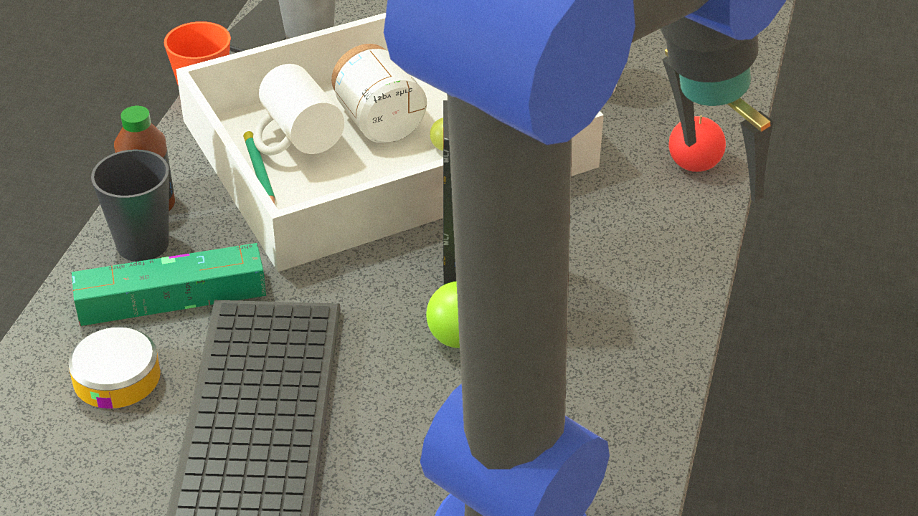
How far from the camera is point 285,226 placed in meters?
1.569

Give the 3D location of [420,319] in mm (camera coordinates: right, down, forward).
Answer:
(-40, 64, 1551)

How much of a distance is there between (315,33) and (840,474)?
1032mm

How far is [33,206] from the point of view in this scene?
8.754 ft

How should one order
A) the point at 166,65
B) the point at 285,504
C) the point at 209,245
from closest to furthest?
the point at 285,504, the point at 209,245, the point at 166,65

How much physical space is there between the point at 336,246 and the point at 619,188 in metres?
0.334

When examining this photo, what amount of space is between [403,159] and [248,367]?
37.6 cm

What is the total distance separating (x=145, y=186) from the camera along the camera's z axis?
5.318 ft

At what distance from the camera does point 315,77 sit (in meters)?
1.841

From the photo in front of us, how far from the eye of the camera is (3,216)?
8.686 feet

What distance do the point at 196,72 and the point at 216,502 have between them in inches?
23.69

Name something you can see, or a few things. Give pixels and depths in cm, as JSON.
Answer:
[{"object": "jar", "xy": [378, 94], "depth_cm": 170.8}, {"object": "mug", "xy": [297, 112], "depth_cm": 167.5}]

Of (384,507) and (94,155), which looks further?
(94,155)

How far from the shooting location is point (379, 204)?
161.3cm

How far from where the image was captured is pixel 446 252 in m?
1.550

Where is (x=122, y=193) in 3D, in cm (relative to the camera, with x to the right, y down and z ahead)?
(-36.3, -6.9, 161.9)

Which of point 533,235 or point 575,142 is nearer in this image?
point 533,235

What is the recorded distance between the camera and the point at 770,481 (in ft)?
7.261
